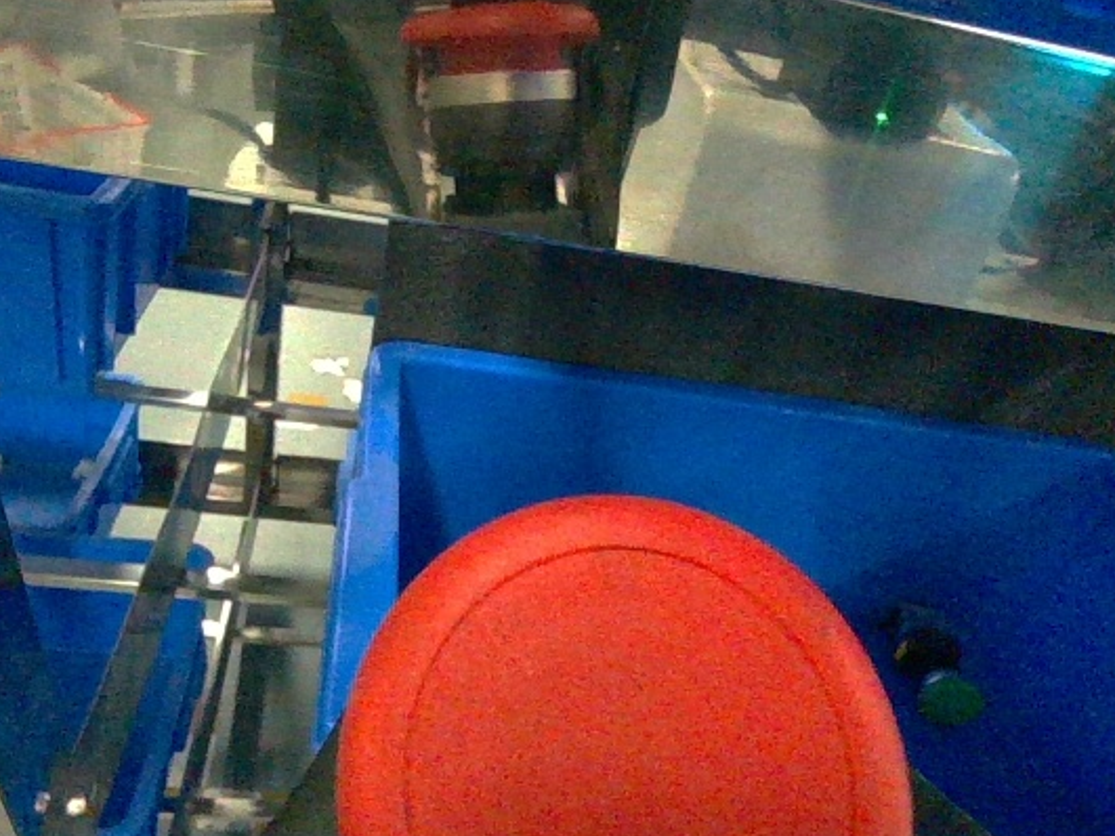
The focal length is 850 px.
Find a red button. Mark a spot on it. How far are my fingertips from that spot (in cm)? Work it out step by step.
Where the fingertips would meet: pixel (566, 600), depth ≈ 10.0 cm
Red button: pixel (622, 704), depth ≈ 6.4 cm
Forward = object depth - fingertip depth = 6.4 - 10.0 = -3.6 cm
Right of the fingertips ≈ 0.1 cm
Down from the fingertips ≈ 0.0 cm
Total distance = √(forward² + right² + down²) = √((-3.6)² + 0.1² + 0.0²) = 3.6 cm
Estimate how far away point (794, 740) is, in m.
0.065
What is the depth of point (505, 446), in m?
0.477
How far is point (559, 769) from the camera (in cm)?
6.3
